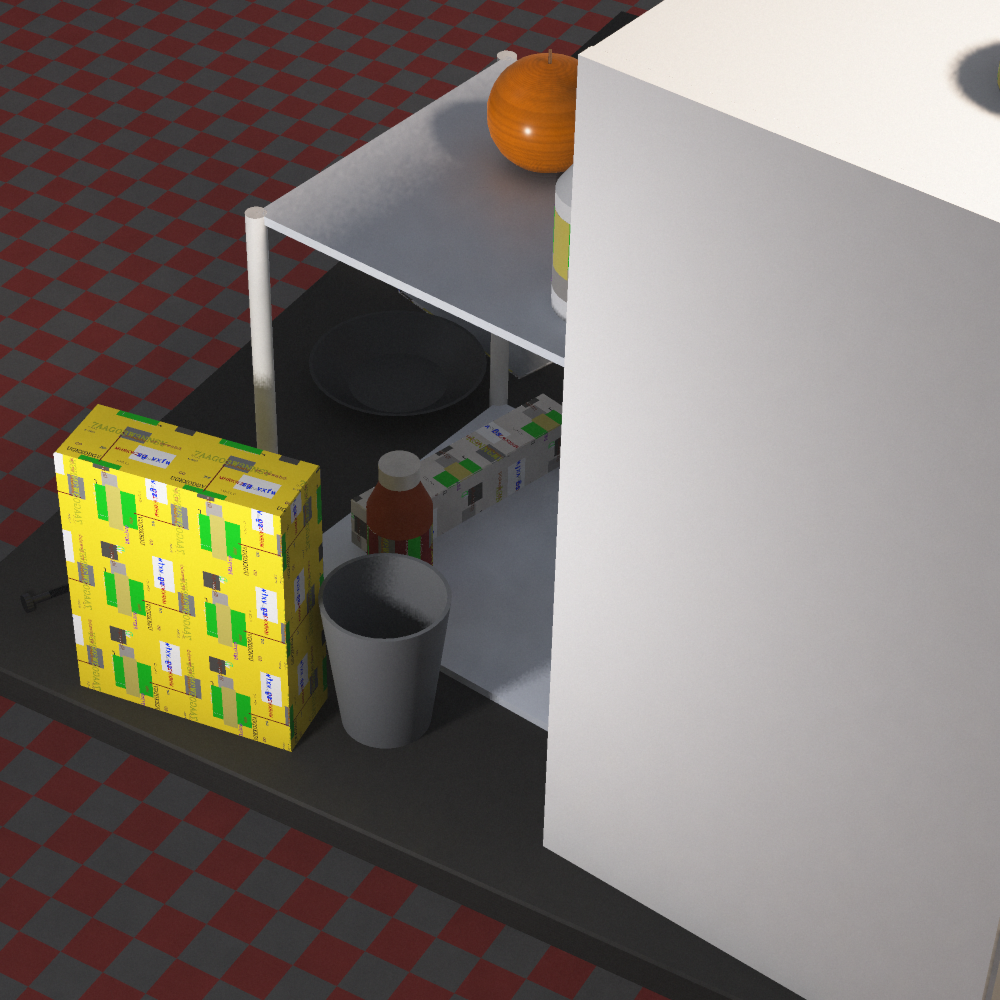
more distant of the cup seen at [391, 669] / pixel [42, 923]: Pixel [42, 923]
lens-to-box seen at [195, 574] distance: 1.7m
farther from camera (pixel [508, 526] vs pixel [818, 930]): Pixel [508, 526]
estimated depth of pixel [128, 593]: 1.7m
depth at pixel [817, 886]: 1.5m
